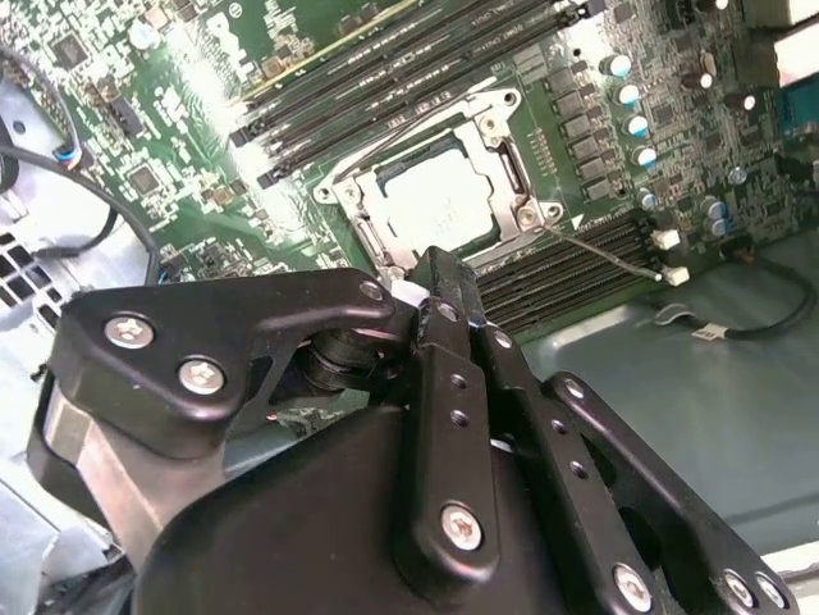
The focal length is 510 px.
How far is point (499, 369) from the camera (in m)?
0.113
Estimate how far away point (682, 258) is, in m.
0.238
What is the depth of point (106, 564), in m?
0.249
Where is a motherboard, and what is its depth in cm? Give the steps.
Pixel: (279, 135)
Opposite edges: (85, 169), (779, 169)
Size in the image = 779 - 85 = 694 px
True size ≈ 33.0 cm
Depth = focal length * true size / size in the image = 510 * 33.0 / 694 = 24.3 cm
